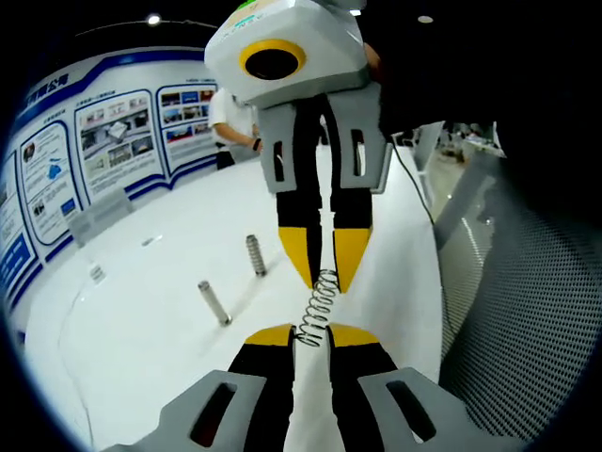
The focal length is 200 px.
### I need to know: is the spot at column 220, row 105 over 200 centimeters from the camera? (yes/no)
No

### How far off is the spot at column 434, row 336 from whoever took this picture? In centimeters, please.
Relative to the camera, the spot at column 434, row 336 sits at a depth of 14.4 centimeters.

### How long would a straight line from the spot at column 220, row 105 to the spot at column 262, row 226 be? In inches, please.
Straight-line distance, the spot at column 220, row 105 to the spot at column 262, row 226: 45.2 inches.

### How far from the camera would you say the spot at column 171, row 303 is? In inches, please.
The camera is separated from the spot at column 171, row 303 by 8.5 inches.

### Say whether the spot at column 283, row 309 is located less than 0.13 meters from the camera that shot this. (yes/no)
No

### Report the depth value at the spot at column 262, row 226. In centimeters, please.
The distance from the camera to the spot at column 262, row 226 is 38.6 centimeters.

